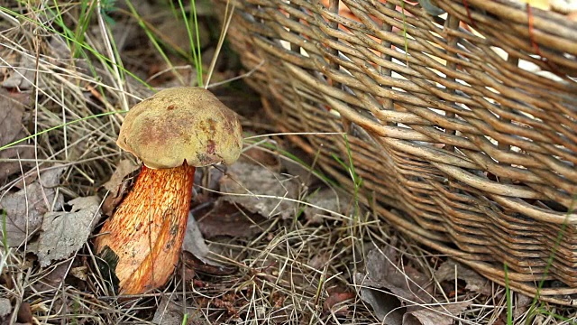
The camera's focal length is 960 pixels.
- the mushroom cap located at [181, 129] range from camera: 52.3 centimetres
- distance from camera to point [330, 125]: 63.9 centimetres
- Euclidean the mushroom cap located at [181, 129]–the brown fallen leaf located at [260, 186]: 16.8 centimetres
- straight-line distance the mushroom stem located at [148, 229] to the mushroom located at [163, 181]: 3.1 centimetres
- the brown fallen leaf located at [260, 186] depth (from camera): 68.3 centimetres
